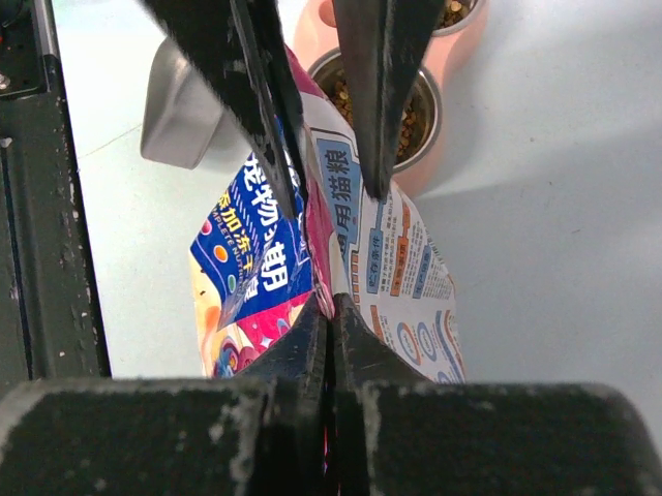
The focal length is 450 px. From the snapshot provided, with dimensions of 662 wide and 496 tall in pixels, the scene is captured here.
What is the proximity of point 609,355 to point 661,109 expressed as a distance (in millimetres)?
278

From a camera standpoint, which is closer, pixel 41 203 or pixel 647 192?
pixel 41 203

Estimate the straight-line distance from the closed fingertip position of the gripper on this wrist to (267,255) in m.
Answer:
0.06

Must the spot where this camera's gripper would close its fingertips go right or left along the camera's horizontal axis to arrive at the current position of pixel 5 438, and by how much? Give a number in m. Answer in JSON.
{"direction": "left", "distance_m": 0.023}

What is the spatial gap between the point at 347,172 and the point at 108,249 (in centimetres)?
30.9

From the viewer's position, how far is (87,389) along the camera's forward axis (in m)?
0.04

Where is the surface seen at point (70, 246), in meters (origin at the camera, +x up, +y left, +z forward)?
(0.001, 0.244, 0.415)

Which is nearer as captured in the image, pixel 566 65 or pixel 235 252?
pixel 235 252

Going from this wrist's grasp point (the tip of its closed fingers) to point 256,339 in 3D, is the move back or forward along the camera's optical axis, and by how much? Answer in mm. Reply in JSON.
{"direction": "forward", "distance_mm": 64}

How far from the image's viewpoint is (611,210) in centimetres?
45.2

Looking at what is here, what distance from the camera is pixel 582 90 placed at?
18.84 inches

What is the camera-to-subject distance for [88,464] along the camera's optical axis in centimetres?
3.1

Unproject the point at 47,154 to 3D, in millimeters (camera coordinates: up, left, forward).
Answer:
(91, 277, 431)

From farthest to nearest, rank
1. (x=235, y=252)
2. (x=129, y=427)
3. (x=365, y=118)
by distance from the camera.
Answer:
(x=235, y=252), (x=365, y=118), (x=129, y=427)

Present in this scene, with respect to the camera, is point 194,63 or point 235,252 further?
point 235,252

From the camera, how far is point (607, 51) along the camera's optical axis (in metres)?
0.49

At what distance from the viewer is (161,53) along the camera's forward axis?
42.2 cm

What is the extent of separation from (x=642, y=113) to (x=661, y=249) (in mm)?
151

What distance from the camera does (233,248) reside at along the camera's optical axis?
0.26 metres

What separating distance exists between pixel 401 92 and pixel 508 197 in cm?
36.1

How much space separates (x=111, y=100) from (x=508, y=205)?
0.41 metres

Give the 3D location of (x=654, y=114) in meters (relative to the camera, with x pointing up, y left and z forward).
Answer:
(0.146, -0.351, 0.478)

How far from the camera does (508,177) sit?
1.489ft

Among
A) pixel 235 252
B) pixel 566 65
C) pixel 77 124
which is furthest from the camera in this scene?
pixel 566 65

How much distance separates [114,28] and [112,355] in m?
0.34

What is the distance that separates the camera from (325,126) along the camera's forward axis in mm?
197

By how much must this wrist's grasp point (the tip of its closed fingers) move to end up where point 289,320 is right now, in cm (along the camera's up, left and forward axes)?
(-1.3, 1.7, 4.1)
